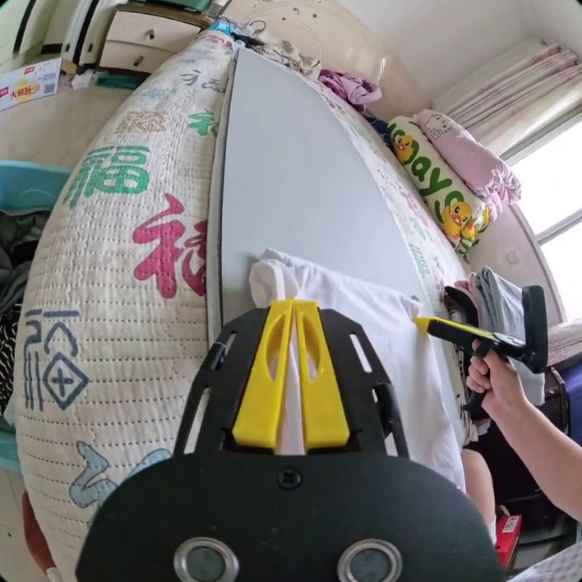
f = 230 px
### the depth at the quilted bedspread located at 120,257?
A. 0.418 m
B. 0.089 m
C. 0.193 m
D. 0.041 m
C

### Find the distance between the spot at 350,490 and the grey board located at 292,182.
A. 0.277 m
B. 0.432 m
B

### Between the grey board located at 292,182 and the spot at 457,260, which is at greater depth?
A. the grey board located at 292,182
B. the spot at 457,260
B

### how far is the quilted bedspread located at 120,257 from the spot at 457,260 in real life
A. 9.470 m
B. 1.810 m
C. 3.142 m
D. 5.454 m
B

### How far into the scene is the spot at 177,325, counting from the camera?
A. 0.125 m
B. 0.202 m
B

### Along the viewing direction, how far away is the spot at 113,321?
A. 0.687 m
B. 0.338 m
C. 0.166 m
C

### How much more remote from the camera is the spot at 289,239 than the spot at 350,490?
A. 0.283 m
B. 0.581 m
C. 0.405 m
A

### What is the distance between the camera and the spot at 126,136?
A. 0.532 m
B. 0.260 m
B

